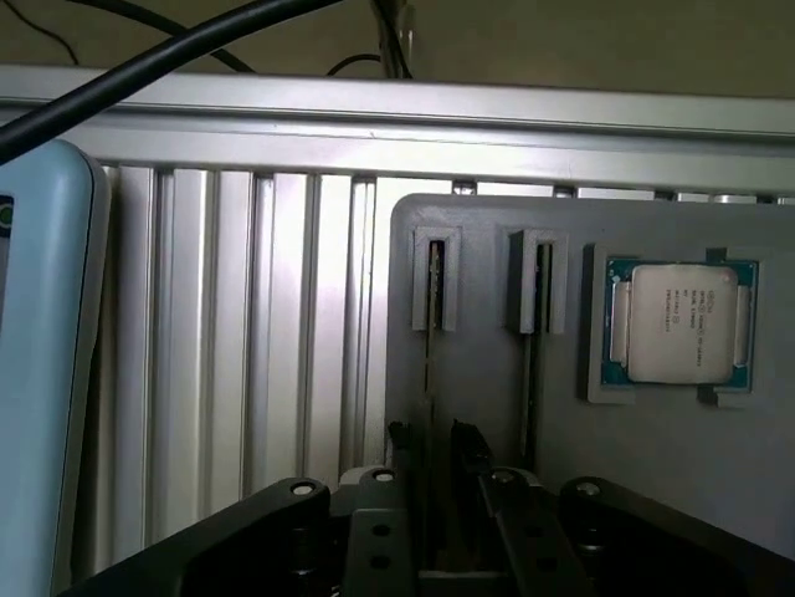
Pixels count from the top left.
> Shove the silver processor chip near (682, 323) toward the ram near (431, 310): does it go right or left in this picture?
Left
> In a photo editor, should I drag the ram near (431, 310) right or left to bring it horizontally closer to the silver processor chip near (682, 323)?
Right
